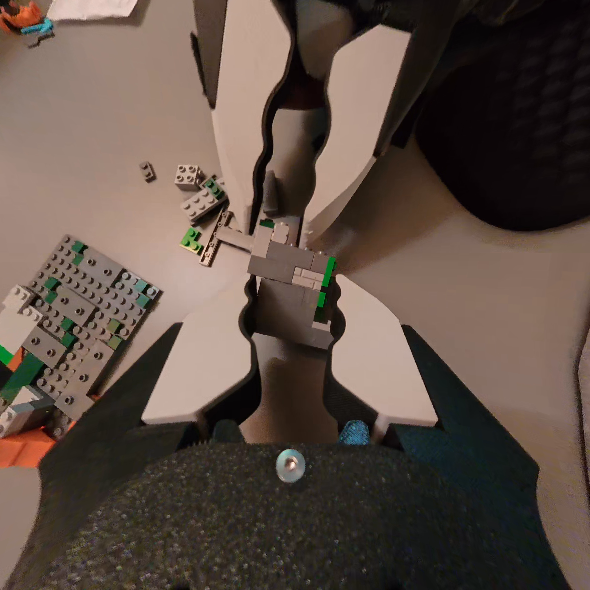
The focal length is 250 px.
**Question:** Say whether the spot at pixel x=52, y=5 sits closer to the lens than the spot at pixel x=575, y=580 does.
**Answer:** no

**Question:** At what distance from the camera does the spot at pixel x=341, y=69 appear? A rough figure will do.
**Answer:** approximately 4 inches

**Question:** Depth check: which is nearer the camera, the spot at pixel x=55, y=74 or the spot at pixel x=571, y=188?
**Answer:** the spot at pixel x=571, y=188

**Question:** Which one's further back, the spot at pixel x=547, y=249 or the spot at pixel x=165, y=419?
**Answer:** the spot at pixel x=547, y=249

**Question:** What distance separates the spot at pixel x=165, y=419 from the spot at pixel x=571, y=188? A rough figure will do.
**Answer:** approximately 9 inches

